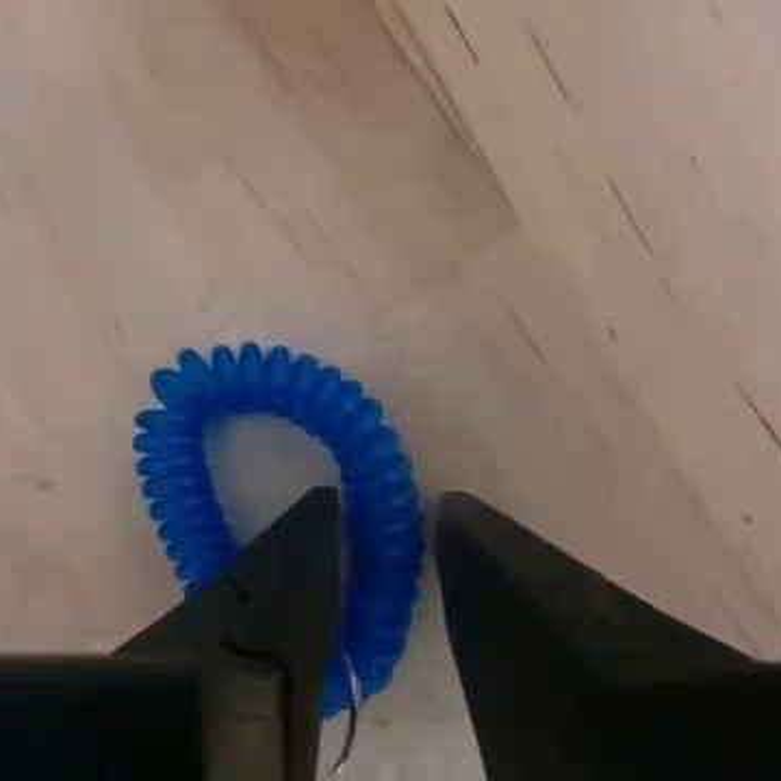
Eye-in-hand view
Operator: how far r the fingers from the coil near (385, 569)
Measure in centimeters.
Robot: 1.1
